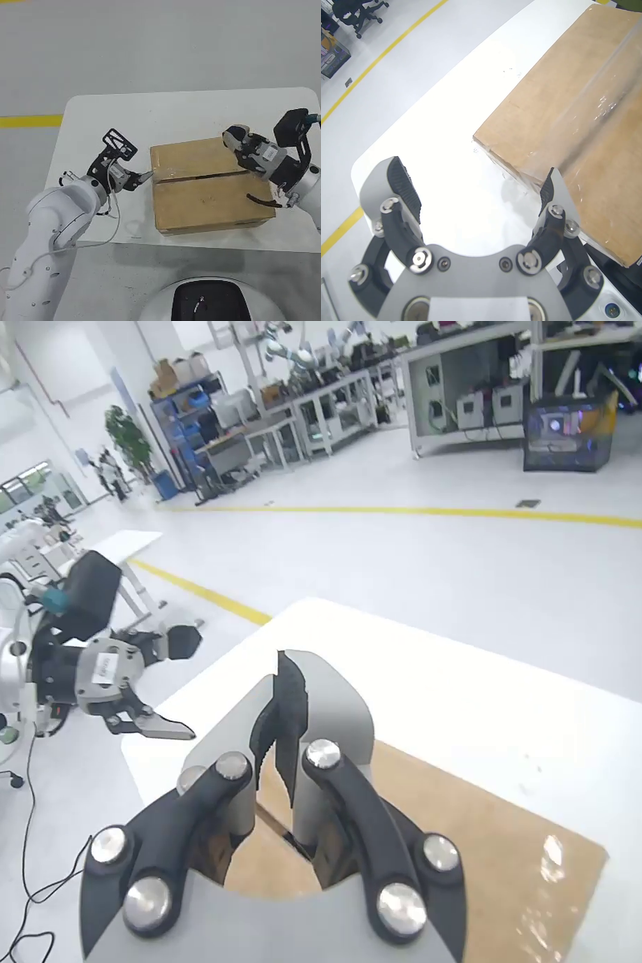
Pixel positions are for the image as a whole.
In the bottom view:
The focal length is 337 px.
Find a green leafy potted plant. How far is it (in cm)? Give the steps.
Location: (126, 444)
Edges: (108, 409), (152, 473)
Size in pixels = √((152 − 108)² + (473 − 409)²) = 78 px
Actual size ≈ 120.2 cm
Distance from the camera = focal length × actual size / size in pixels = 337 × 120.2 / 78 = 519.3 cm
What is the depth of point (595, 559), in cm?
140.5
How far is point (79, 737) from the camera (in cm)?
188.7
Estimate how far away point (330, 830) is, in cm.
8.2
